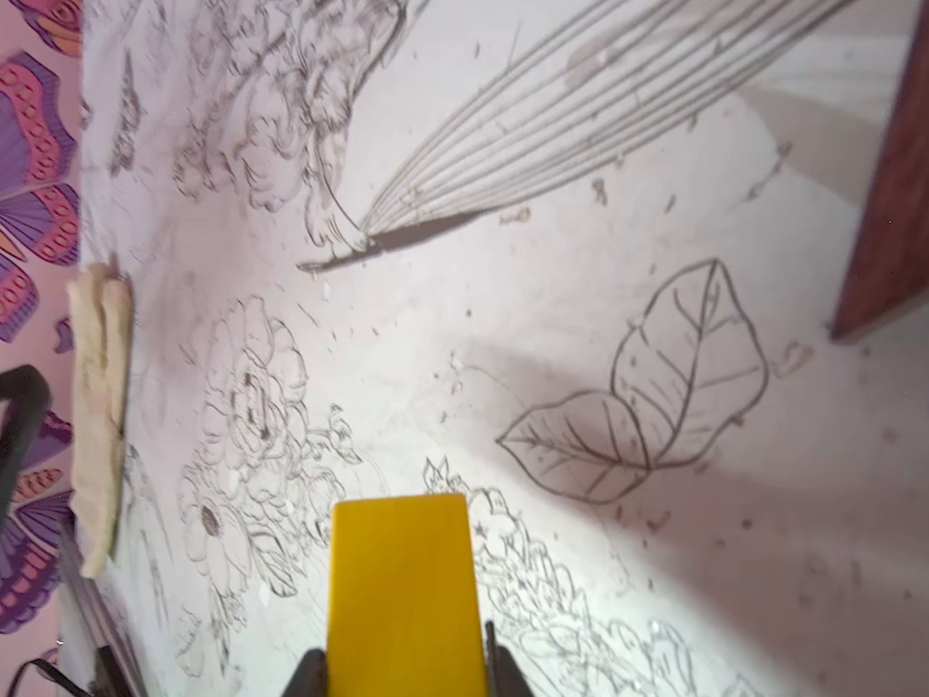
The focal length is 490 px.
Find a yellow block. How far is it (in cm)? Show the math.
Pixel: (404, 653)
Edges: (329, 618), (478, 609)
Size in pixels = √((478 - 329)² + (618 - 609)²) = 149 px
Physical size ≈ 2.9 cm
Depth = focal length · physical size / size in pixels = 490 · 2.9 / 149 = 9.5 cm
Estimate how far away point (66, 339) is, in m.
0.554
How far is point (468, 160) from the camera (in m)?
0.143
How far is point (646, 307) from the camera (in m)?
0.110
